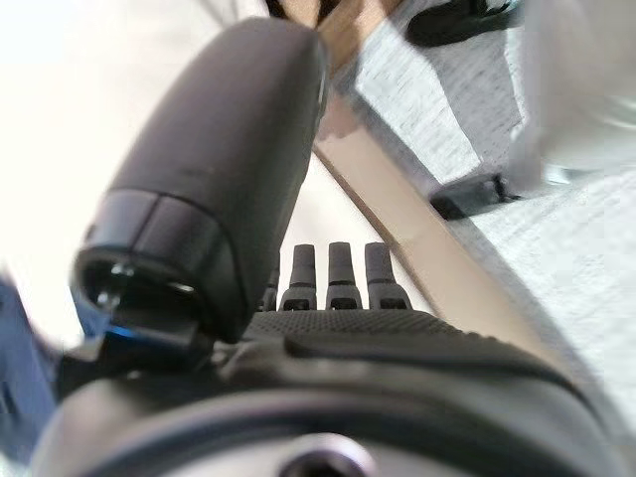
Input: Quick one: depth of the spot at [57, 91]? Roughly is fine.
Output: Maybe 40 cm.
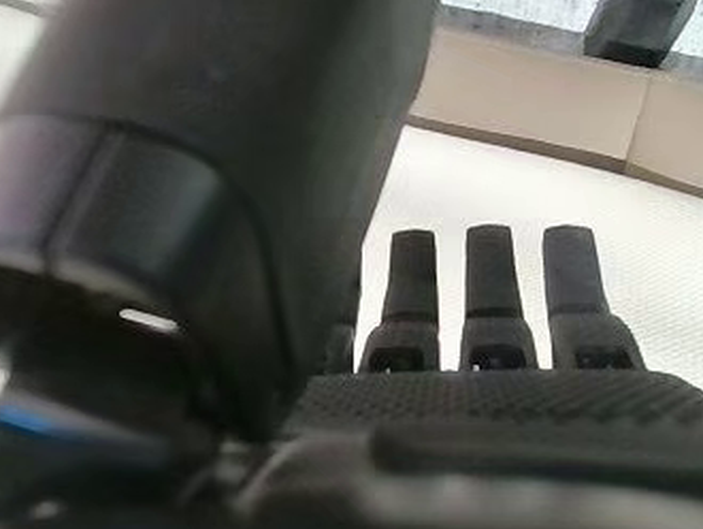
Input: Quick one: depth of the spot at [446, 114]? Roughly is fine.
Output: Maybe 45 cm.
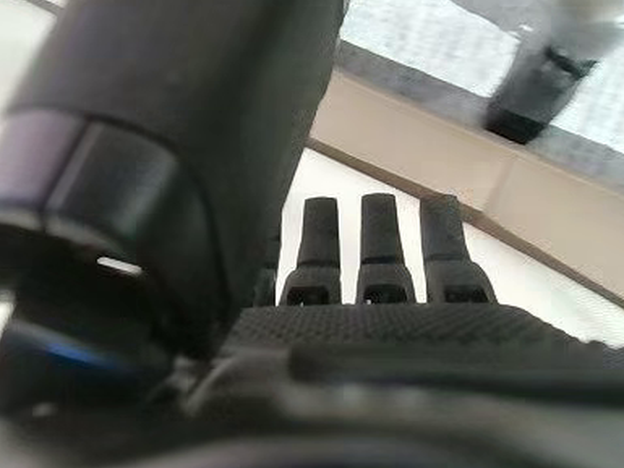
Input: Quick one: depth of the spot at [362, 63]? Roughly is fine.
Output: Maybe 67 cm.
